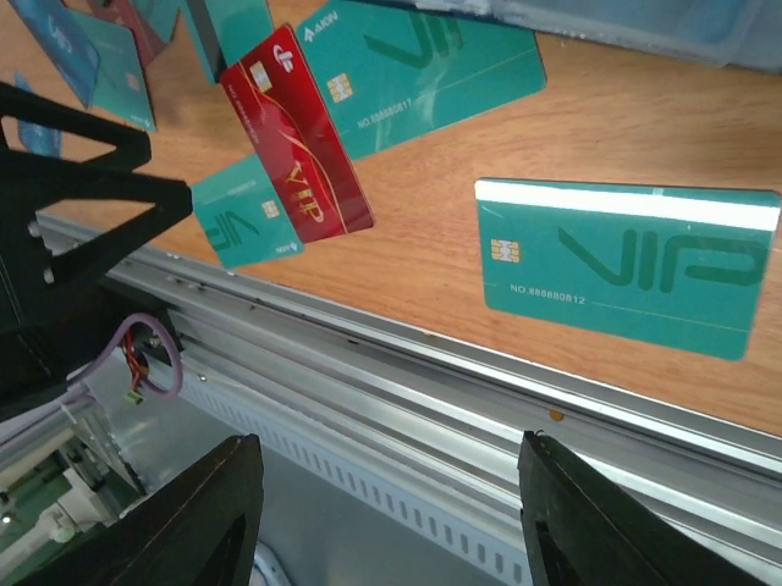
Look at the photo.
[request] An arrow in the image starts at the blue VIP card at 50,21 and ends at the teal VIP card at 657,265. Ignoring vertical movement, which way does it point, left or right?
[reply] right
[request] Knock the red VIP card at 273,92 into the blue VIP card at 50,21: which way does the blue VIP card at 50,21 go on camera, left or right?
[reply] left
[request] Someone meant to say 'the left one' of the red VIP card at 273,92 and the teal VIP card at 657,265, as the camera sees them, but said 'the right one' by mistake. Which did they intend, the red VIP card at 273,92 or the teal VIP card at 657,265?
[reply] the red VIP card
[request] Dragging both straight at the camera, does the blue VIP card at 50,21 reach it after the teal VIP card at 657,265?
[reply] yes
